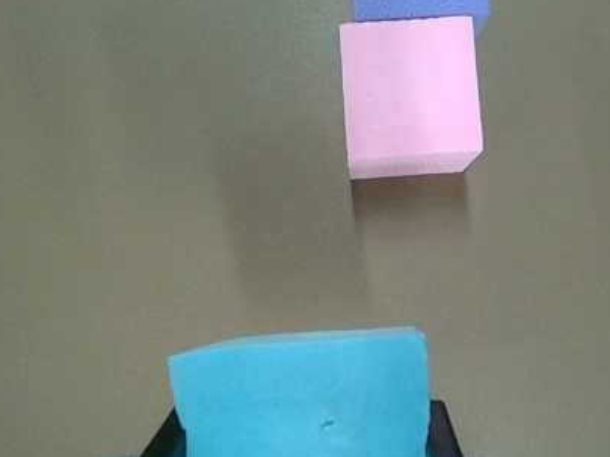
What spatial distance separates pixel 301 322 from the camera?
314mm

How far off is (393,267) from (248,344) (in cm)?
18.2

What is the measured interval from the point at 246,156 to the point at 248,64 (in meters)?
0.051

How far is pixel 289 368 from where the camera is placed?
13.6cm

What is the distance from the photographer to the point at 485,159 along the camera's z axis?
307mm

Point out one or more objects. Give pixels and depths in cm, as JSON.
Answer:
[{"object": "light blue block", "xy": [302, 448], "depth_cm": 13.4}]

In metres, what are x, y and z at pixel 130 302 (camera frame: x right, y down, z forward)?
(-0.094, 0.040, 0.325)

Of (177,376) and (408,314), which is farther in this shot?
(408,314)

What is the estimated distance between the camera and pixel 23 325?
1.087 feet

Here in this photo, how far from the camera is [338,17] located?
12.63 inches

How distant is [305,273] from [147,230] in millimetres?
90

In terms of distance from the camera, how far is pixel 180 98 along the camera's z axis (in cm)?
32.8

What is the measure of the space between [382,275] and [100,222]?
15.7cm

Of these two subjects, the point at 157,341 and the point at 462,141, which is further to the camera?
the point at 157,341

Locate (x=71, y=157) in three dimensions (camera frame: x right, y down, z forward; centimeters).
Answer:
(-12.9, -3.9, 33.4)

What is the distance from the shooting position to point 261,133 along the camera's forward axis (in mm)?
322

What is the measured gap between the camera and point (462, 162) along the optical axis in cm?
27.7
